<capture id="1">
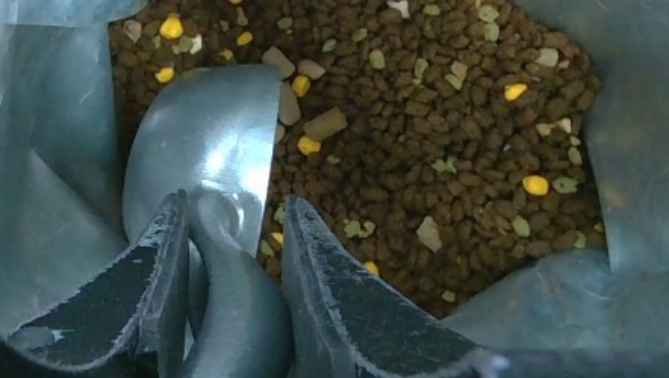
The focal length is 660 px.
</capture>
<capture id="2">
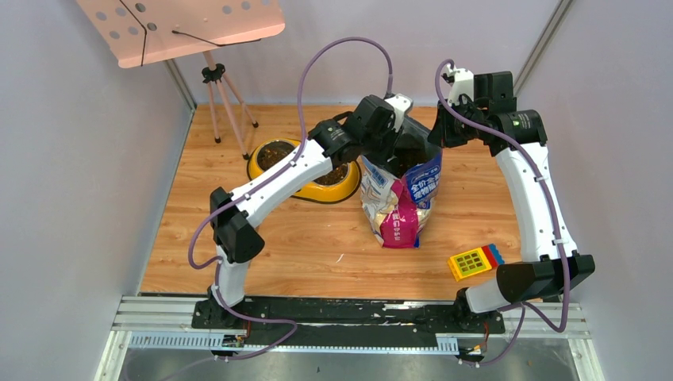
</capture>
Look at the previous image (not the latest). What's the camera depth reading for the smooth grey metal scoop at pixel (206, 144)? 17.5 cm
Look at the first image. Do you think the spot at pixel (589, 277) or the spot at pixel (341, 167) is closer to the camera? The spot at pixel (589, 277)
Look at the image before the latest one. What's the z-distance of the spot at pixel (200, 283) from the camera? 12.3 cm
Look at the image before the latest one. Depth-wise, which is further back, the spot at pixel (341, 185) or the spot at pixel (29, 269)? The spot at pixel (341, 185)
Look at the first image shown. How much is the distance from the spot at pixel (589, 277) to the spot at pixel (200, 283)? 17.1 cm
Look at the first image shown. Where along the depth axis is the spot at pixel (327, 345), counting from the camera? 8.1 cm
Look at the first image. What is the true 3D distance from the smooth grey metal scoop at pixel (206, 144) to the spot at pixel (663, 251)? 14.9 cm
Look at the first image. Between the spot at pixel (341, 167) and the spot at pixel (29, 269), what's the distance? 15.1 cm
